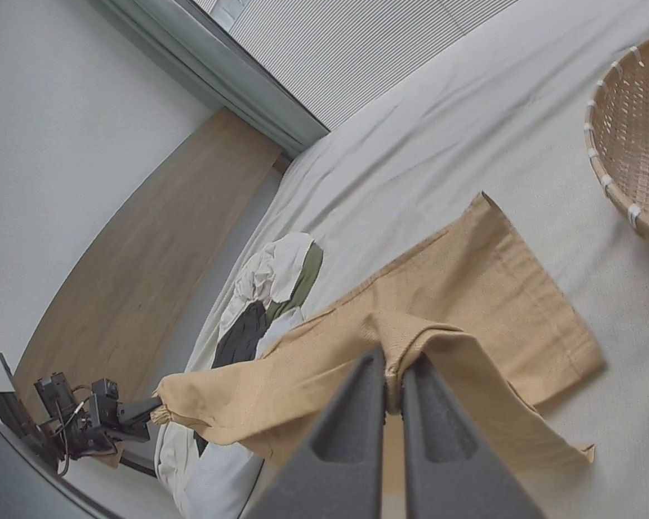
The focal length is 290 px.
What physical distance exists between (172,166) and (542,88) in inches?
50.84

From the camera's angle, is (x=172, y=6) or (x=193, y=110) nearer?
(x=172, y=6)

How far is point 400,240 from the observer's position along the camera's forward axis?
436 millimetres

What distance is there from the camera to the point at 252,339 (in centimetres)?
60.6

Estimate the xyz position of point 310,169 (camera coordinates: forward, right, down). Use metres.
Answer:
(1.113, -0.065, -0.350)

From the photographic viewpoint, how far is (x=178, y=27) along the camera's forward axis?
0.997m

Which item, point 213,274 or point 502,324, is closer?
point 502,324

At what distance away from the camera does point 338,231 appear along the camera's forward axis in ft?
2.048

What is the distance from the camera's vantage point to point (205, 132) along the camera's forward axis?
1.258 m

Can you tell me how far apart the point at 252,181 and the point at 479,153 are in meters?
1.145

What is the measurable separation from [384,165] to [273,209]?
0.693m

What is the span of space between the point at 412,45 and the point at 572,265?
3.750 ft

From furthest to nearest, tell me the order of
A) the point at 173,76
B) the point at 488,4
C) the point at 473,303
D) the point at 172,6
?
the point at 173,76
the point at 172,6
the point at 488,4
the point at 473,303

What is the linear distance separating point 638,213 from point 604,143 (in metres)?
0.114

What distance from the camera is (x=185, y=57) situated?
112.1cm

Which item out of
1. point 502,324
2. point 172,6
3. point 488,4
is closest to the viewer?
point 502,324

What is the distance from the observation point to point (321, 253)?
0.637 metres

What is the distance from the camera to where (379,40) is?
3.150ft

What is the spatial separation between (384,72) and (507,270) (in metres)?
1.150

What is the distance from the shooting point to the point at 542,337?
0.652 feet

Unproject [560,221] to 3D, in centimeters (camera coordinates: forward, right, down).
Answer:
(22.7, 23.4, -2.9)

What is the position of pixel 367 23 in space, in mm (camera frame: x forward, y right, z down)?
(921, 133, -949)

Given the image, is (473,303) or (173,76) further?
(173,76)
